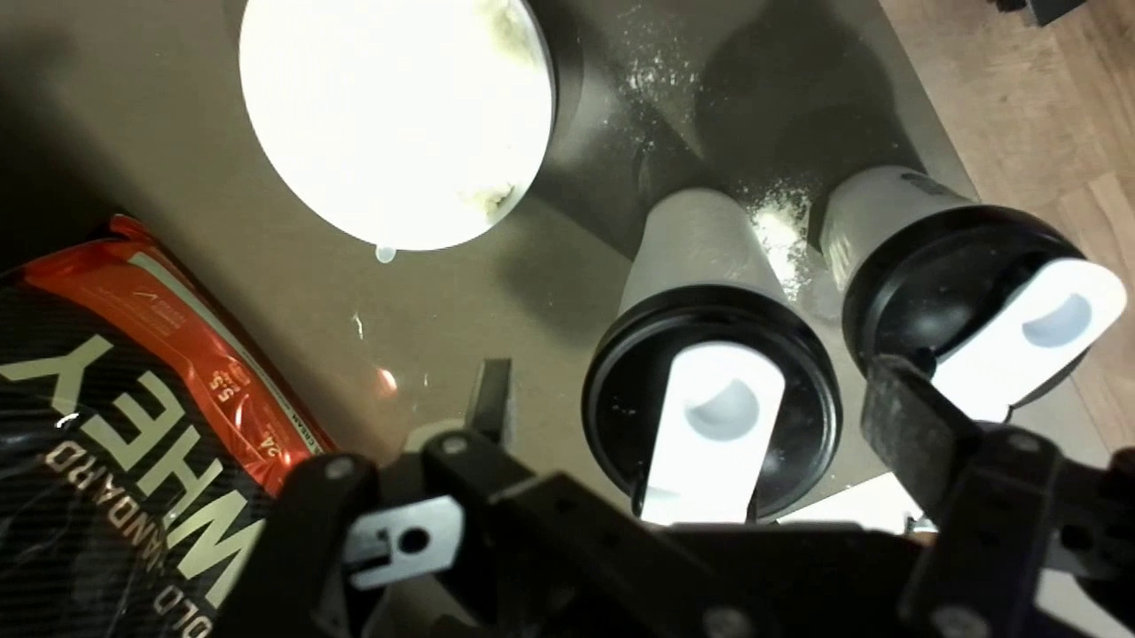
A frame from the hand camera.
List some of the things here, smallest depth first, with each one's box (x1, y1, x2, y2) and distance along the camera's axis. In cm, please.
- shaker bottle: [583, 190, 841, 525], 20.9 cm
- shaker bottle: [820, 167, 1126, 422], 24.9 cm
- white round container: [239, 0, 554, 261], 34.2 cm
- whey protein bag: [0, 216, 329, 638], 37.6 cm

